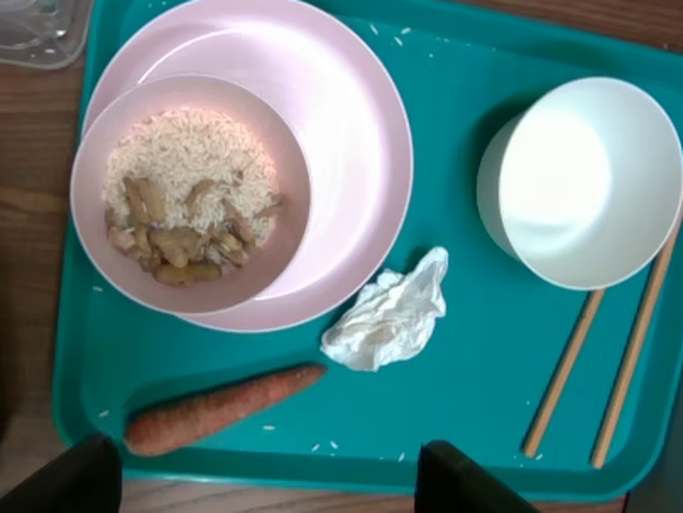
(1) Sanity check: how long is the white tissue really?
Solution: 9.2 cm
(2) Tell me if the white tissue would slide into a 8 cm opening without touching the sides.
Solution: yes
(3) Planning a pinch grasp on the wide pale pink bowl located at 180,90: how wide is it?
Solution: 12.0 cm
